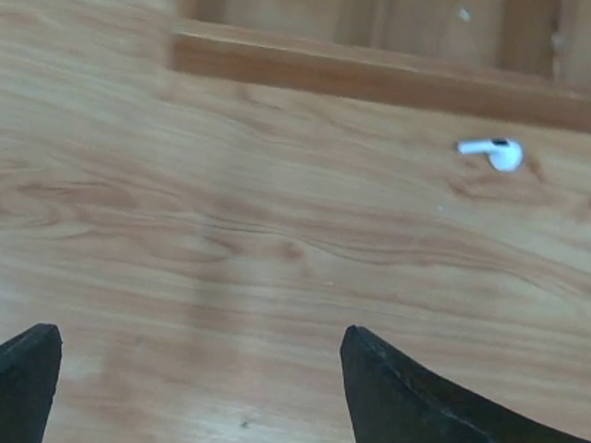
What's the z-distance of the loose white earbud @ <492, 152> from the camera (cm)? Tell me briefly.
Estimated at 31.3cm.
How far does the camera sit from point <173, 234> (cm)? Tell me briefly.
Looks like 27.4cm.
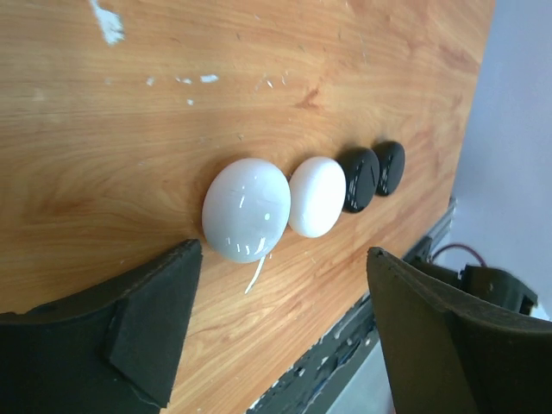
What's the z-distance of the white case @ <245, 210> from the camera (cm)? Tell me briefly.
Estimated at 14.3cm.
How far does the camera sit from point <438, 93> (cm)? Tell me briefly.
Looks like 39.8cm.
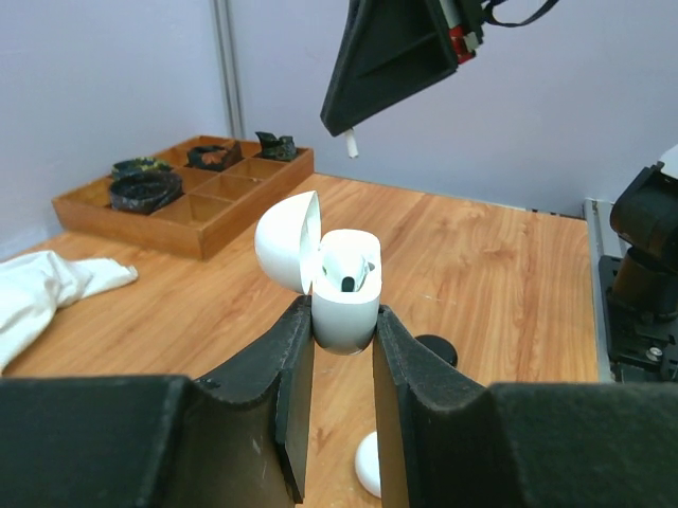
What's the z-distance of the white charging case @ <346, 297> from the camera (cm)? Tell me briefly.
Estimated at 11.4cm.
How far does the camera sit from point <571, 311> (cm)? Tell me briefly.
Looks like 45.8cm.
